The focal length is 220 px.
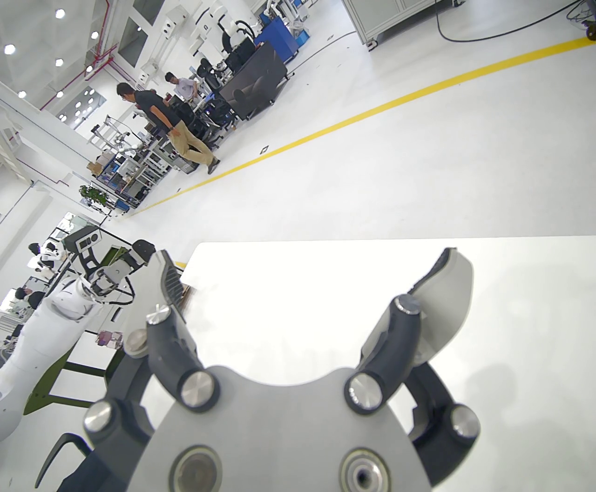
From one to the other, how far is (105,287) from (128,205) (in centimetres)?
573.5

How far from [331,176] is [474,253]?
55.80 inches

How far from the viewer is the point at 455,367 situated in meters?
0.23

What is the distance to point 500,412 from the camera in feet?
0.62

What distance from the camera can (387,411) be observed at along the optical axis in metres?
0.05

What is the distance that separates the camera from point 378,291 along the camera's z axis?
1.095 ft

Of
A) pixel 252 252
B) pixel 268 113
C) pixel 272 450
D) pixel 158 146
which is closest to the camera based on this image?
pixel 272 450

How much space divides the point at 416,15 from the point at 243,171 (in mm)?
2549

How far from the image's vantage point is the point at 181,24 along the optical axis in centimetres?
501.6

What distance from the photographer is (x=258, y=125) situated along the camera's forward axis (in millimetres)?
3289

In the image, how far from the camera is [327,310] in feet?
1.23

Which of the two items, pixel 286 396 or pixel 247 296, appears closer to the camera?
pixel 286 396

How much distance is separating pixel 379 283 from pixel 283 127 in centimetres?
270.2

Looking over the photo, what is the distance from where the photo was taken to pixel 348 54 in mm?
2672

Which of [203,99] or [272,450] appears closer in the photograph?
[272,450]

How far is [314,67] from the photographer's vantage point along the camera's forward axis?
3138mm

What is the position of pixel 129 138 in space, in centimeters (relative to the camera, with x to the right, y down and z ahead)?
(-358.2, -206.9, 470.6)

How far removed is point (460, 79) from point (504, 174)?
88.1 cm

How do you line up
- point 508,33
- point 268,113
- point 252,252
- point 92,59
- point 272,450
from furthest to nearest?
point 92,59
point 268,113
point 508,33
point 252,252
point 272,450

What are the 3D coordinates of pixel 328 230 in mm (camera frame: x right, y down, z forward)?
(226, -15, 1360)

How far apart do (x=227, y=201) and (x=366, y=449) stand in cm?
264.8

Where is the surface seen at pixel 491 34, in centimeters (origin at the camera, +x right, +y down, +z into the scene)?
(140.6, -138.1, 134.0)

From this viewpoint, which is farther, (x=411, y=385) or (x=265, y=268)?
(x=265, y=268)
